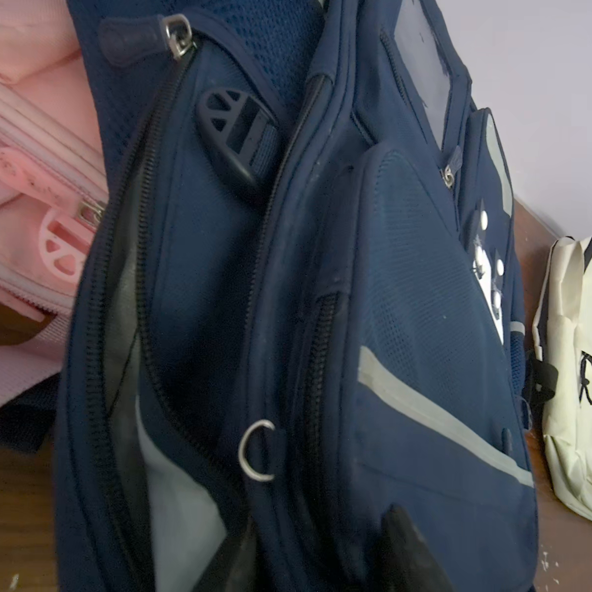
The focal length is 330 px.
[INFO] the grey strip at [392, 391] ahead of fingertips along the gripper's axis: 0.022 m.
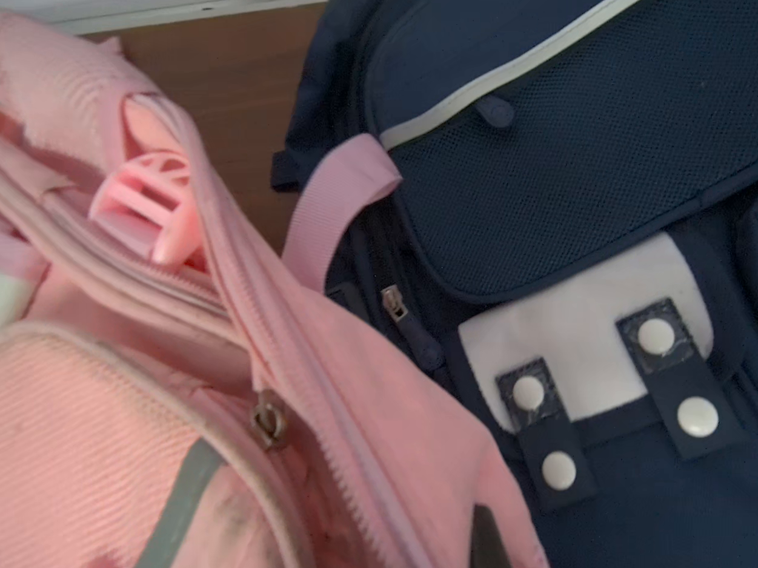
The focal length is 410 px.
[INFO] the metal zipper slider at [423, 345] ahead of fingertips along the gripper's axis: 0.114 m.
